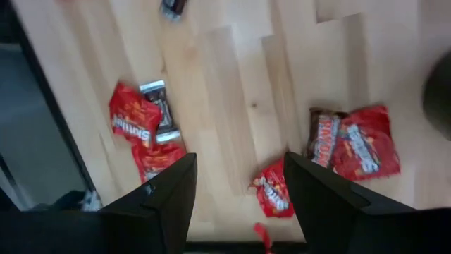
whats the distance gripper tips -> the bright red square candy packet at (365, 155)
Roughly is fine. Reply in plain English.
Right now, the bright red square candy packet at (365, 155) is 8 inches from the gripper tips.

